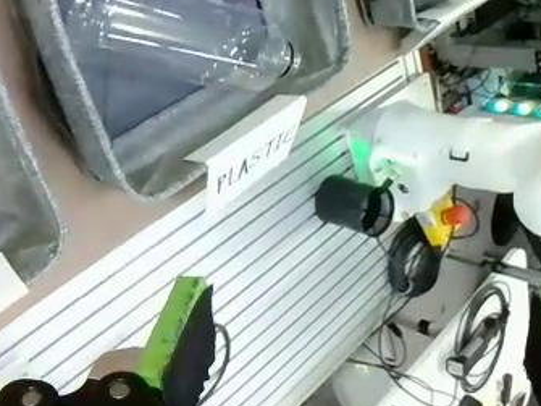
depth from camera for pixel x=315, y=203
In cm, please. Around 94.1 cm
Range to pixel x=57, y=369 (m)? Around 0.704 m
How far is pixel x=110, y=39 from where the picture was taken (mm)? Around 501 mm
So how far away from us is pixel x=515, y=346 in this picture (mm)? Around 1322 mm
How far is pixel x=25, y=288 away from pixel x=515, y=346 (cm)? Around 123.0 cm
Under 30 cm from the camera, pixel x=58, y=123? No
